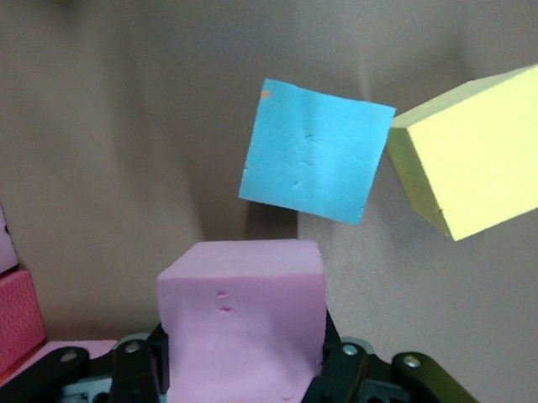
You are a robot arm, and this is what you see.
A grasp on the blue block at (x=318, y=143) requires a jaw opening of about 60 millimeters.
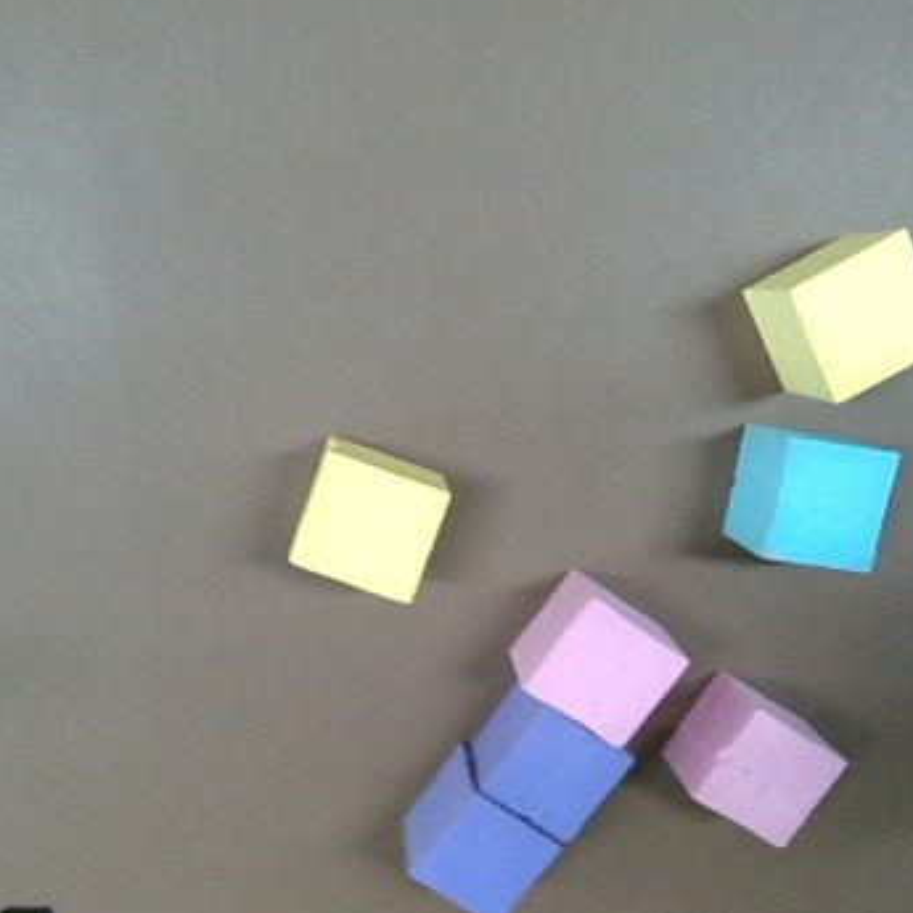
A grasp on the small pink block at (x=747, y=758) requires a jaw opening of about 82 millimeters.
